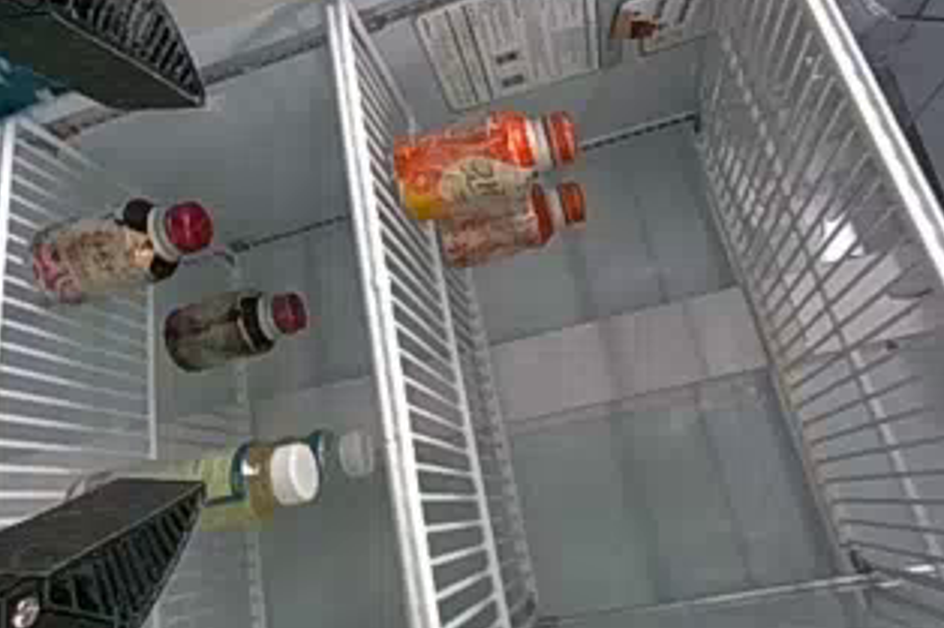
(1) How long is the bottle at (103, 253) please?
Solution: 5.3 inches
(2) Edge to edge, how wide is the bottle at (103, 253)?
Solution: 2.2 inches
